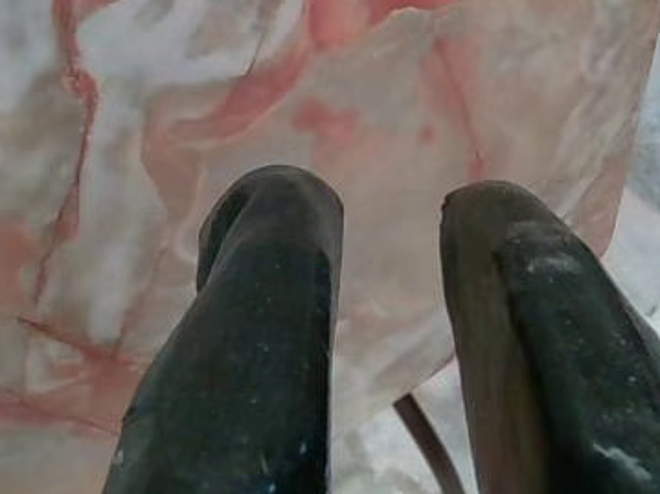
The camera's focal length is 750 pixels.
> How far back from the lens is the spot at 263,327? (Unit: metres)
0.064
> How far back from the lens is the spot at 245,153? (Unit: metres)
0.337
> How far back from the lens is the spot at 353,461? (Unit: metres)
0.855
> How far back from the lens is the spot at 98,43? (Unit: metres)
0.260
